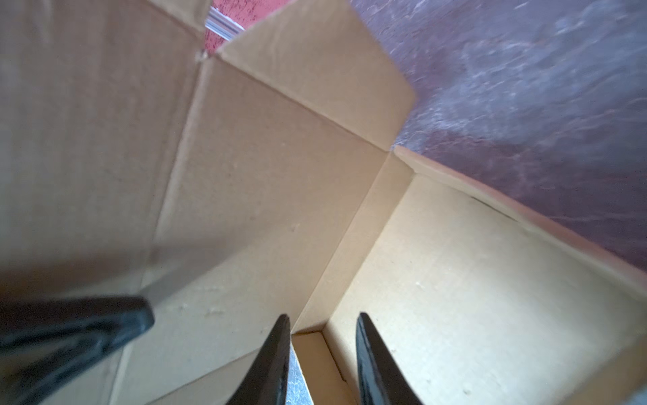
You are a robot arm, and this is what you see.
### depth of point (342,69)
Around 9.1cm.

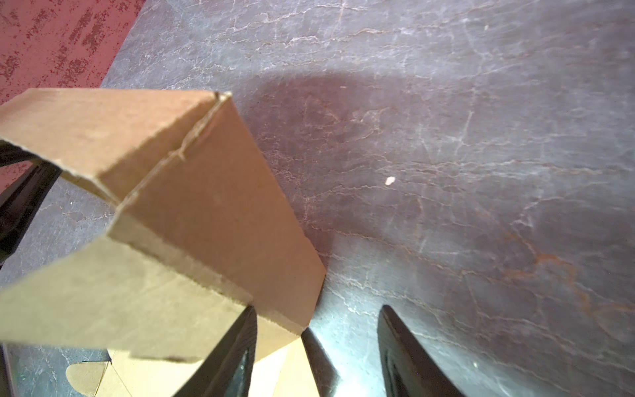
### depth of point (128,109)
Around 7.0cm.

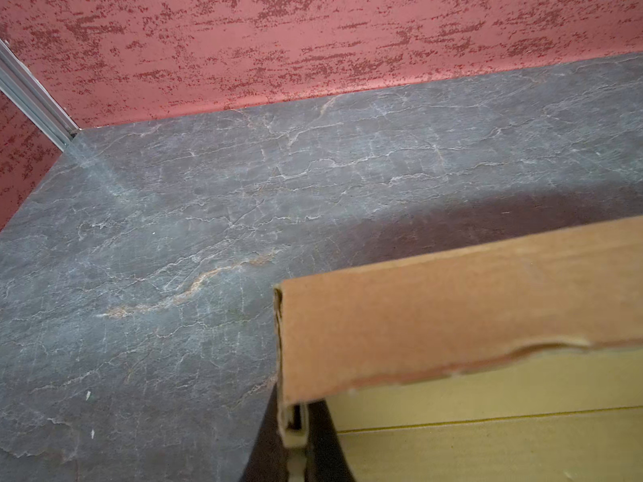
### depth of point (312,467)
Around 6.1cm.

